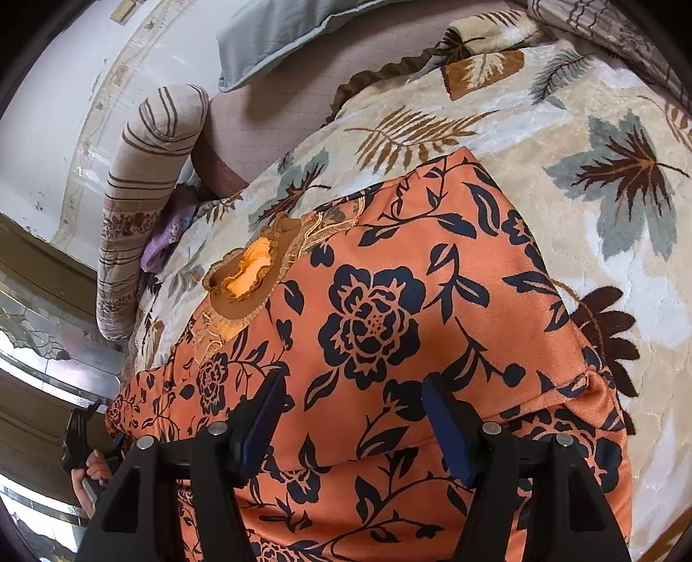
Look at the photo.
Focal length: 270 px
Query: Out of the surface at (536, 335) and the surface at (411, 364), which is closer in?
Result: surface at (536, 335)
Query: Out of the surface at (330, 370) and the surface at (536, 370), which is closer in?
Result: surface at (536, 370)
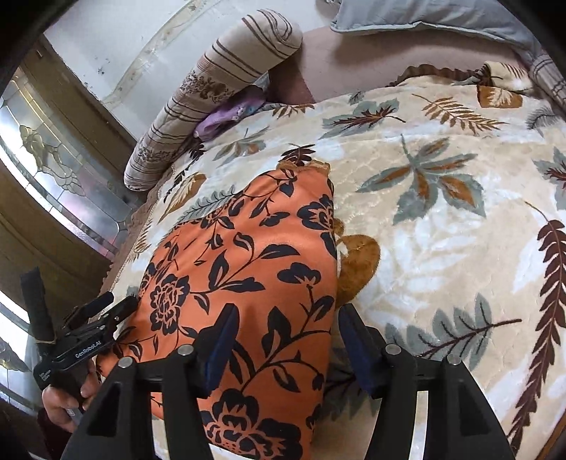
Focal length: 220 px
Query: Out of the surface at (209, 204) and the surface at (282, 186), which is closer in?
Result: surface at (282, 186)
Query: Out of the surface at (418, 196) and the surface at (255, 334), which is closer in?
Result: surface at (255, 334)
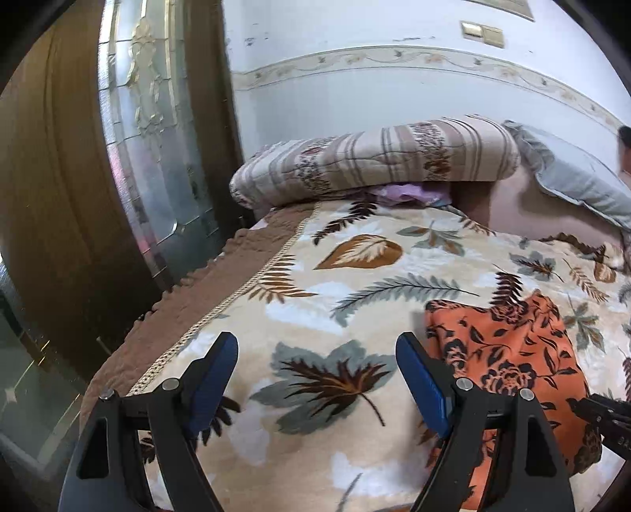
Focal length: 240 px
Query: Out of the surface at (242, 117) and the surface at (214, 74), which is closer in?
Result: surface at (214, 74)
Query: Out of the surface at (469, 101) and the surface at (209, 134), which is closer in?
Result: surface at (469, 101)
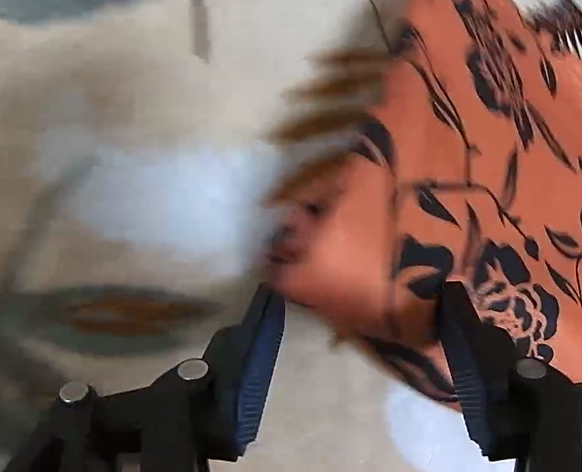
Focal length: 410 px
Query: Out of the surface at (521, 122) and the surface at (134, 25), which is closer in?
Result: surface at (134, 25)
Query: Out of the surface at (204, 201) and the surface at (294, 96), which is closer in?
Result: surface at (204, 201)
